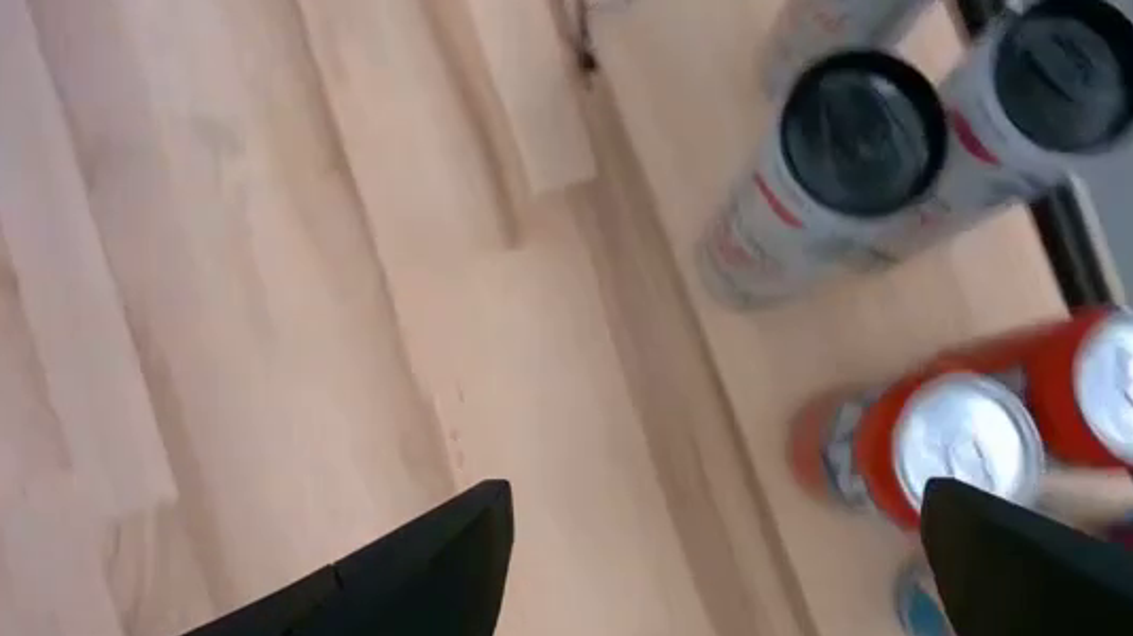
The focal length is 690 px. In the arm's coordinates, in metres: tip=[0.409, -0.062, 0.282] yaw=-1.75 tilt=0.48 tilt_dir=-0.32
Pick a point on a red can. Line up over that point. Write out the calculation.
Red can: at (1106, 369)
Spot straight below the gripper: (648, 477)
Error right in the image ≈ 0.161 m
Error up in the image ≈ 0.041 m
Image right, in the arm's axes = (cos(yaw), sin(yaw)) = (cos(-1.75), sin(-1.75)) = (-0.178, -0.984)
Image up, in the arm's axes = (-sin(yaw), cos(yaw)) = (0.984, -0.178)
Move = error right · image right + error up · image up = 0.161 · (-0.178, -0.984) + 0.041 · (0.984, -0.178) = (0.012, -0.166) m
Goal = tip + move = (0.409, -0.062) + (0.012, -0.166) = (0.421, -0.228) m
Length of the move = √(0.012² + (-0.166)²) = 0.166 m
Lined up to begin with (within 0.02 m)? 0.166 ≥ 0.02, so no
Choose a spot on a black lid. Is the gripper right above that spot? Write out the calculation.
Black lid: at (862, 119)
Spot straight below the gripper: (648, 477)
Error right in the image ≈ 0.057 m
Error up in the image ≈ 0.113 m
Image right, in the arm's axes = (cos(yaw), sin(yaw)) = (cos(-1.75), sin(-1.75)) = (-0.178, -0.984)
Image up, in the arm's axes = (-sin(yaw), cos(yaw)) = (0.984, -0.178)
Move = error right · image right + error up · image up = 0.057 · (-0.178, -0.984) + 0.113 · (0.984, -0.178) = (0.101, -0.076) m
Goal = tip + move = (0.409, -0.062) + (0.101, -0.076) = (0.510, -0.138) m
Length of the move = √(0.101² + (-0.076)²) = 0.126 m
Lined up (within 0.02 m)? 0.126 ≥ 0.02, so no
